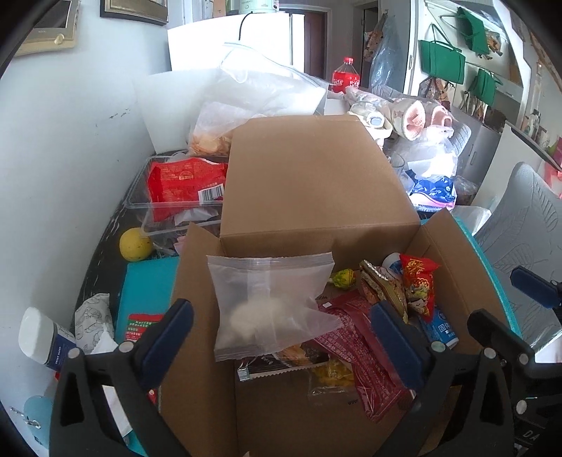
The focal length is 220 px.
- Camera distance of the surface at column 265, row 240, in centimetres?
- I'd say 22 cm.
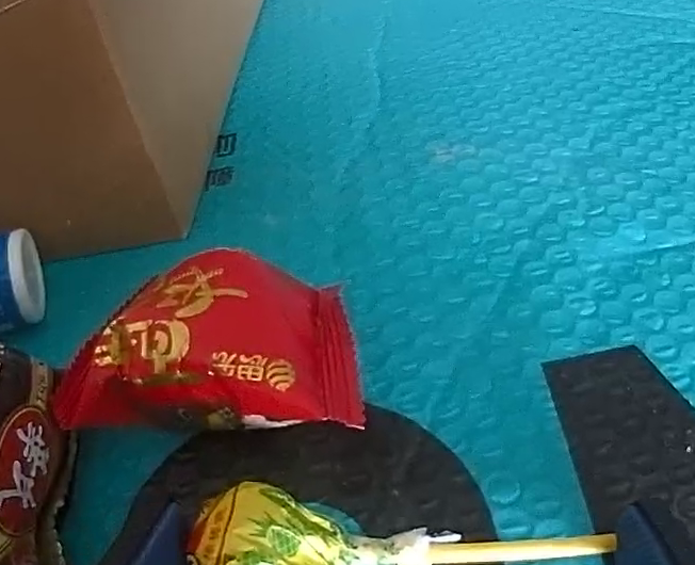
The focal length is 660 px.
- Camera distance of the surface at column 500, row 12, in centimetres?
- I'd say 28 cm.
